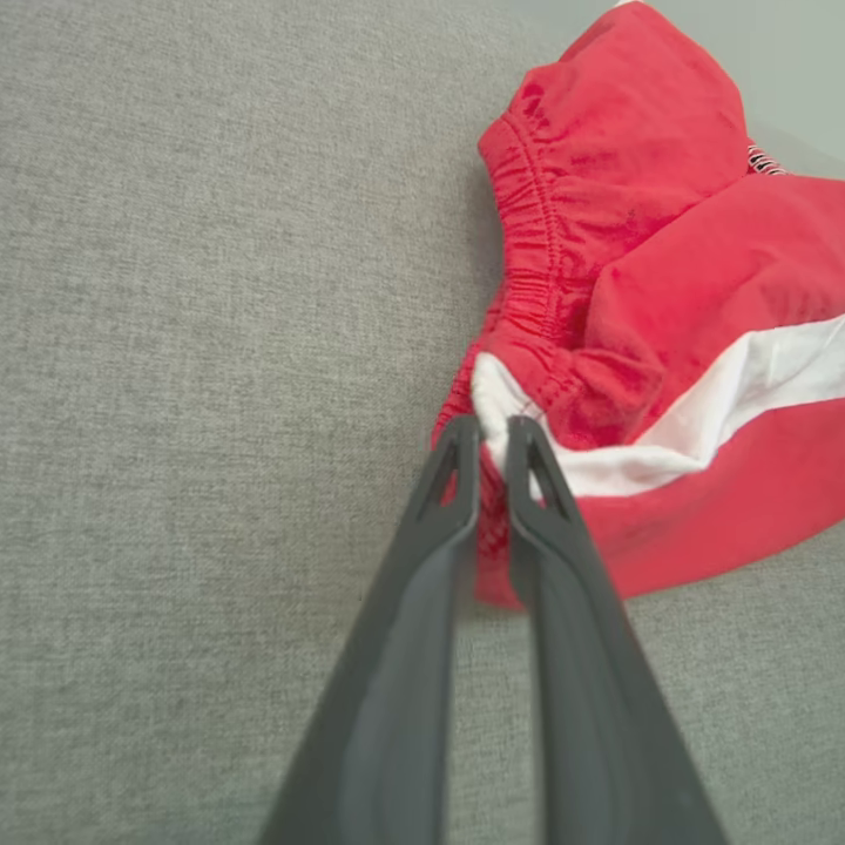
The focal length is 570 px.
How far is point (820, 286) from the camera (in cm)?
21.1
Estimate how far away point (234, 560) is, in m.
0.14
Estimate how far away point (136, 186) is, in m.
0.17
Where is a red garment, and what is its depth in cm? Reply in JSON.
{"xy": [711, 306], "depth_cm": 17.9}
